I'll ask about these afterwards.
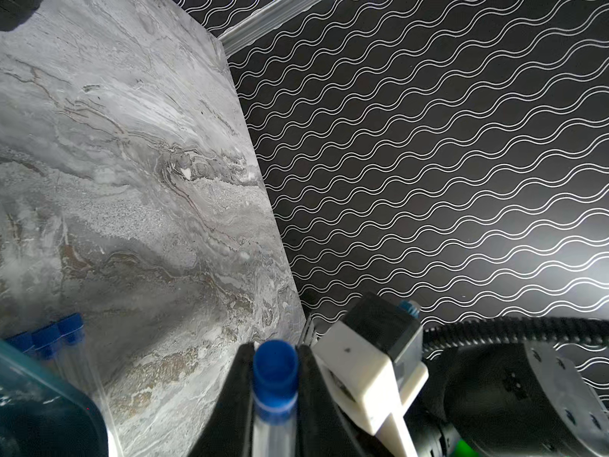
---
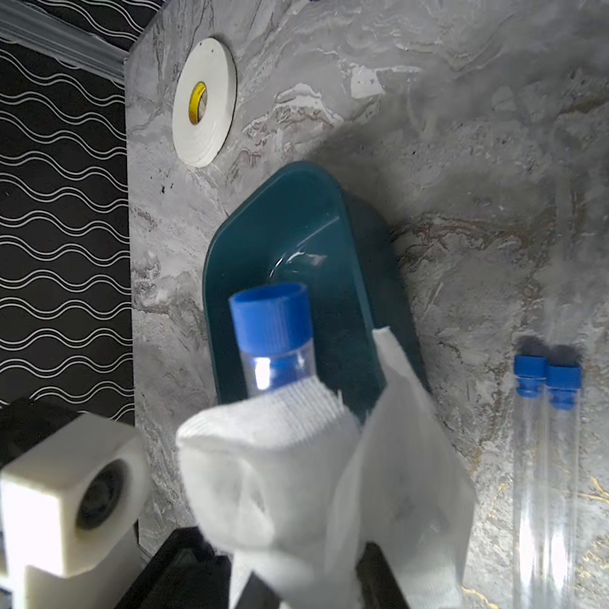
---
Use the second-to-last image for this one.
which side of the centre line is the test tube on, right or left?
Left
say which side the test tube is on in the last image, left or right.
Right
